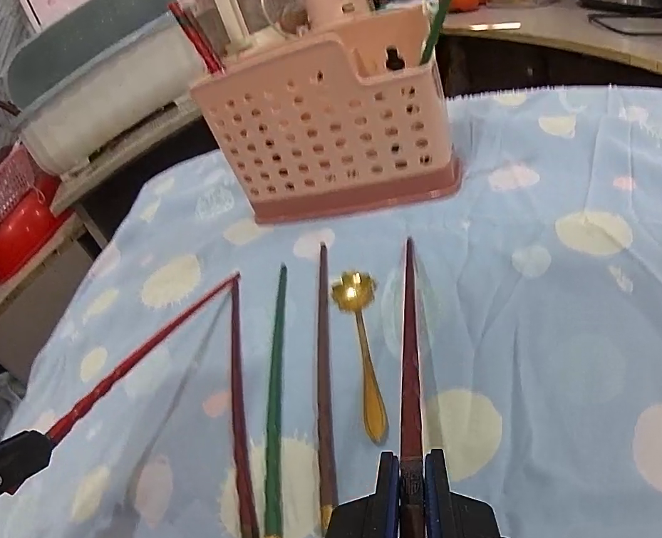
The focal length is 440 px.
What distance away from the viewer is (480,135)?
37.6 centimetres

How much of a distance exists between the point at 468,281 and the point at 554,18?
74.3cm

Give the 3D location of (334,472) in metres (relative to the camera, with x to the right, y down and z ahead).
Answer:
(-0.001, 0.096, 0.196)

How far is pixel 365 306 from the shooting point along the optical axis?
274 millimetres

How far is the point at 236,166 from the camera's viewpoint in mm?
375

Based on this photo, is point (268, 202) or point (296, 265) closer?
point (296, 265)

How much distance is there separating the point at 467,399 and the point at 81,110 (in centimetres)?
82.6

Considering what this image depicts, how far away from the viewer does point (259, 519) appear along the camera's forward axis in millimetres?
190

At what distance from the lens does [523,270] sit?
24.7 centimetres

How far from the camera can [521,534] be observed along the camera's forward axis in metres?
0.140

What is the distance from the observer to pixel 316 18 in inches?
38.58

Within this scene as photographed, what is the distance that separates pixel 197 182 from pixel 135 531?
405mm

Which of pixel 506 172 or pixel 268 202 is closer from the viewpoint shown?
pixel 506 172

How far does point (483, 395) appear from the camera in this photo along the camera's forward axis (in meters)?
0.197

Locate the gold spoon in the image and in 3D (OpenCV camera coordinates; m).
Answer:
(365, 353), at (0.019, 0.048, 0.246)

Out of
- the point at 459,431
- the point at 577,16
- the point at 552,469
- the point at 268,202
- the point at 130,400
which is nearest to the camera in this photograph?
the point at 552,469

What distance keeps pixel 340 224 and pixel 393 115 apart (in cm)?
9.7

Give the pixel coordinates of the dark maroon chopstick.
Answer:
(409,343)

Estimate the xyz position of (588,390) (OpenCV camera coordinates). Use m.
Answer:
(0.119, 0.054, 0.175)
